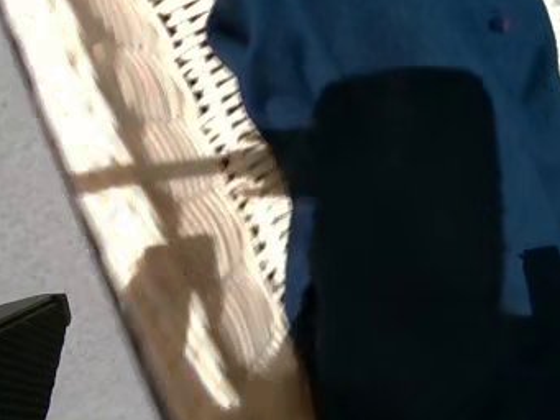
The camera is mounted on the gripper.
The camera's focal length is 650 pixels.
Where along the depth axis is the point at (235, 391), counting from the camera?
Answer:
Around 17.1 centimetres.
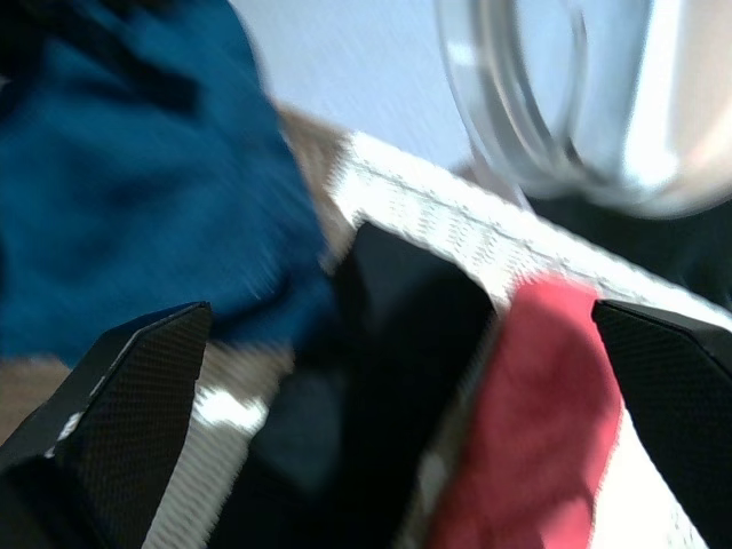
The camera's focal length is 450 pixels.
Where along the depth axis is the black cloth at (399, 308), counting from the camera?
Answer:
Around 29.2 centimetres.
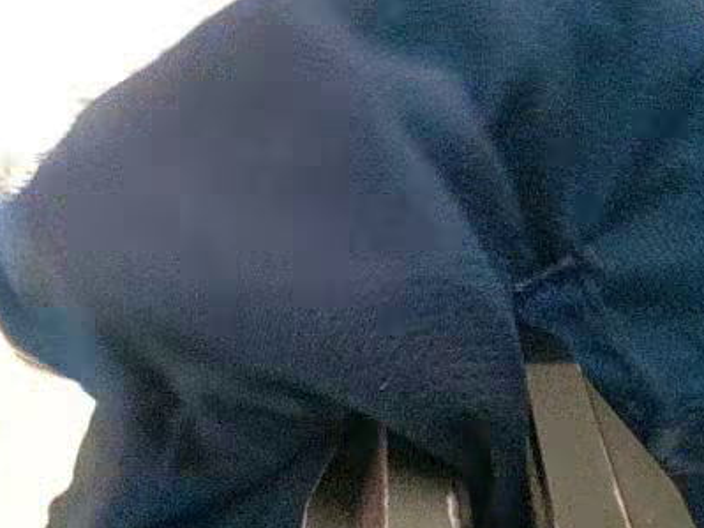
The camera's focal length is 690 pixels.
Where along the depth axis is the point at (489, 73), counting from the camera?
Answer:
Around 10.4 centimetres.
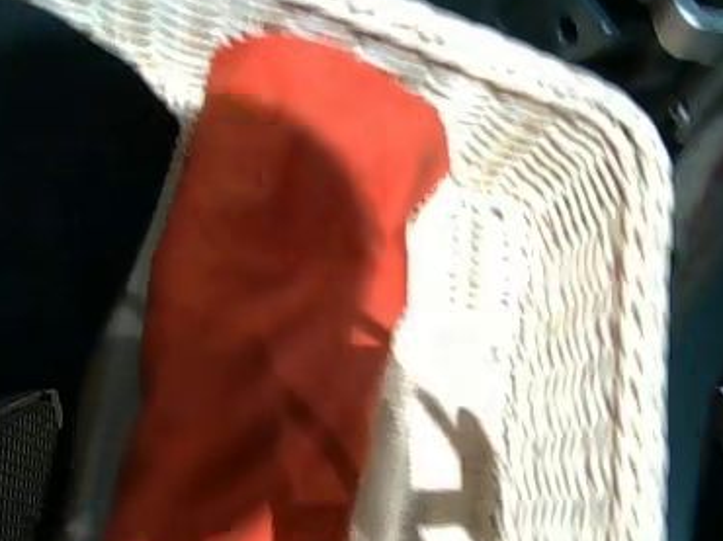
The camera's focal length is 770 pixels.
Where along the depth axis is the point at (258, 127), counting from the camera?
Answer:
Around 25.4 centimetres.
